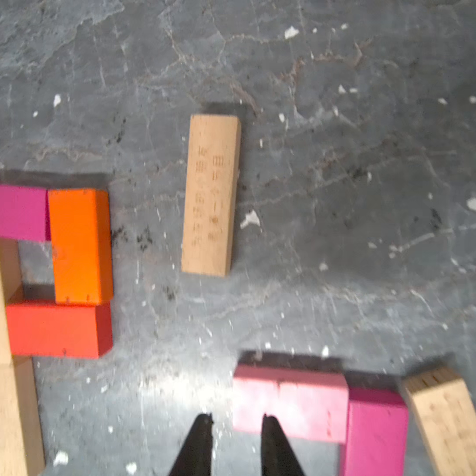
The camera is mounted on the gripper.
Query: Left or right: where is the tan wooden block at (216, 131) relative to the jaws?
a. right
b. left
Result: b. left
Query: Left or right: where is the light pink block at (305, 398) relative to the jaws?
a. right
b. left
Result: a. right
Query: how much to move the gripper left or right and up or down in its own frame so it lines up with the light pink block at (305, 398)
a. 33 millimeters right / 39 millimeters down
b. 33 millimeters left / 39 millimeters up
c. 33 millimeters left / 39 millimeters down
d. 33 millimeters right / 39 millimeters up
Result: a. 33 millimeters right / 39 millimeters down
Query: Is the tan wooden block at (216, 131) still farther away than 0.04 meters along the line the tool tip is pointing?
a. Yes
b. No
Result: a. Yes
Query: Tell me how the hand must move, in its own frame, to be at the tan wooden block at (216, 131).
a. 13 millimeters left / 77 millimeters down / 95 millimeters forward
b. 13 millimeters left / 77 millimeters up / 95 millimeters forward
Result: b. 13 millimeters left / 77 millimeters up / 95 millimeters forward
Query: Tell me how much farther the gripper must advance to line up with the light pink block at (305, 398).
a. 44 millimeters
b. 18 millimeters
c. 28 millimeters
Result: a. 44 millimeters
